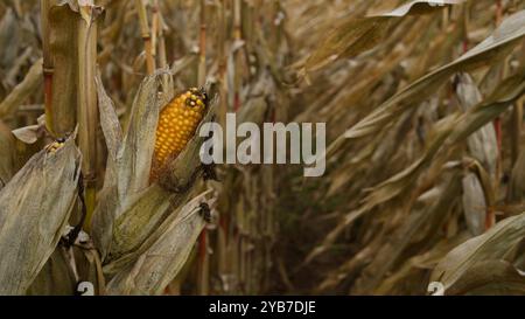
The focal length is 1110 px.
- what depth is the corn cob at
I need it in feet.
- approx. 4.1 feet
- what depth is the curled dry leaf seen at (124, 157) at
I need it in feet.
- approx. 4.1 feet
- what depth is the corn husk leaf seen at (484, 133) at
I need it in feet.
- approx. 5.9 feet
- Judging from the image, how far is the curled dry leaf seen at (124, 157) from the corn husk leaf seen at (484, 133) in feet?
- approx. 2.5 feet
